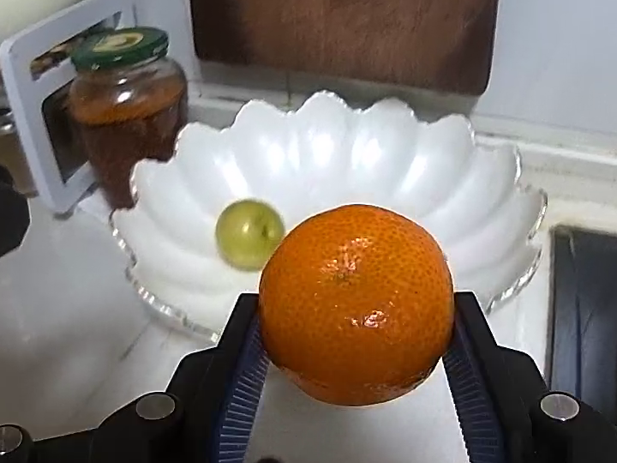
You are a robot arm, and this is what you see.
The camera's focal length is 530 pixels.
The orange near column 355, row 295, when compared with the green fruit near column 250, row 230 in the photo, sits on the right.
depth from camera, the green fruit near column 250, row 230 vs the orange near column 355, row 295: farther
